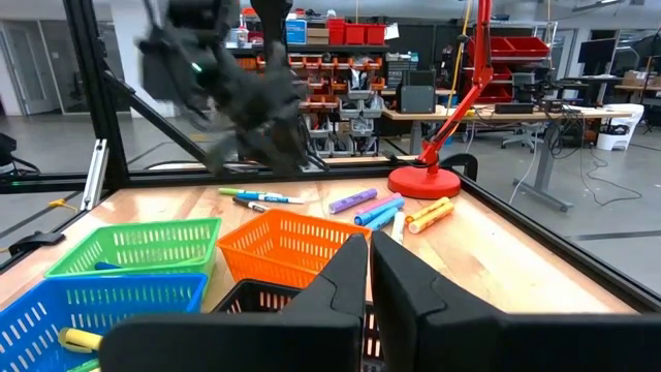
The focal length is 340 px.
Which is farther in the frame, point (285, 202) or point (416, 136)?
point (416, 136)

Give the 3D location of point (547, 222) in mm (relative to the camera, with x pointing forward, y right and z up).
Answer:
(2208, 1431, -225)

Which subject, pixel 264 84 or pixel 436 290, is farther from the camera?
pixel 264 84

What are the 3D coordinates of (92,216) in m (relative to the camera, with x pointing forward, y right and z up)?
(0.583, -0.418, -0.049)

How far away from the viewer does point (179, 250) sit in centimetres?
42.5

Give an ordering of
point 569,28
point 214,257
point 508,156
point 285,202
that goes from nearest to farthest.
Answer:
point 214,257
point 285,202
point 508,156
point 569,28

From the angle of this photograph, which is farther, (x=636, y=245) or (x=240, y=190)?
(x=636, y=245)

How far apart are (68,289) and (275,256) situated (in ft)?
0.717

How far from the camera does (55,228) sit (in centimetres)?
53.2

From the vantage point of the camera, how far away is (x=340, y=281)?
2.79 inches

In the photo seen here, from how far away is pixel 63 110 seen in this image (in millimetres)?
4650

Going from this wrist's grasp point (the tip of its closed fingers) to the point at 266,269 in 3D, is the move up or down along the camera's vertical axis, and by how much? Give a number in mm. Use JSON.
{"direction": "down", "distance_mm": 66}

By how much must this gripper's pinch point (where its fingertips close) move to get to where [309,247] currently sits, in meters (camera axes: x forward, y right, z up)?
(0.325, -0.039, -0.057)

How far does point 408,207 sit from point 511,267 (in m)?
0.215

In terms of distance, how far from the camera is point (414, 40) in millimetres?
3567

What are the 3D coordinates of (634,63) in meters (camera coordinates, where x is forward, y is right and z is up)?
(4.097, 3.723, 1.536)

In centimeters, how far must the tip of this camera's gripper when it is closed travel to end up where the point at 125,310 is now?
31.2

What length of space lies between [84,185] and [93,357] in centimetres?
52.8

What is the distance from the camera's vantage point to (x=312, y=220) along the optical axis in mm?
428

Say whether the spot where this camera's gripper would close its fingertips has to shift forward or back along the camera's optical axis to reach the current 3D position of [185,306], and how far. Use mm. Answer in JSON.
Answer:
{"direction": "forward", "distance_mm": 214}

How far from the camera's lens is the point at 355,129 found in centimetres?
227.2

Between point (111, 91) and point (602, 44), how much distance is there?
486.9 centimetres

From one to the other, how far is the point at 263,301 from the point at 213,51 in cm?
28.6

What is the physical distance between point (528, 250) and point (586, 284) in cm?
8.3

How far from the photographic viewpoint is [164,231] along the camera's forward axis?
1.378 ft

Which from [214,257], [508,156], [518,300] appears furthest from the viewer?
[508,156]

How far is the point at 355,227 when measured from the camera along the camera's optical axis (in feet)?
1.336
